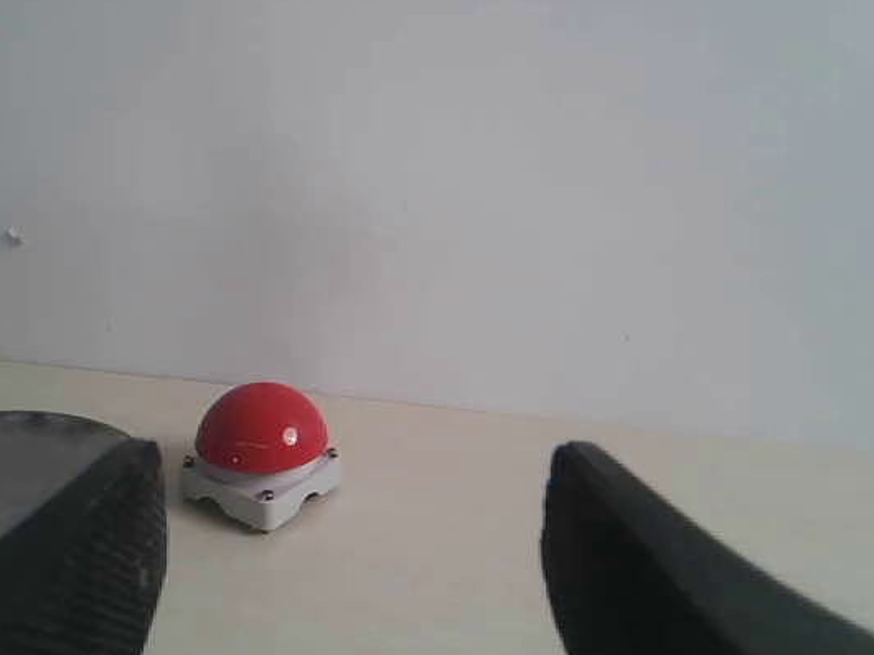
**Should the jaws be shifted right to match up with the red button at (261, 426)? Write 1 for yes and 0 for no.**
0

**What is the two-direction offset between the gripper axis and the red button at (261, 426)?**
2.2 in left; 8.0 in down

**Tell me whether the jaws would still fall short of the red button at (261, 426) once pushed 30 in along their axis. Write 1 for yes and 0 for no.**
0

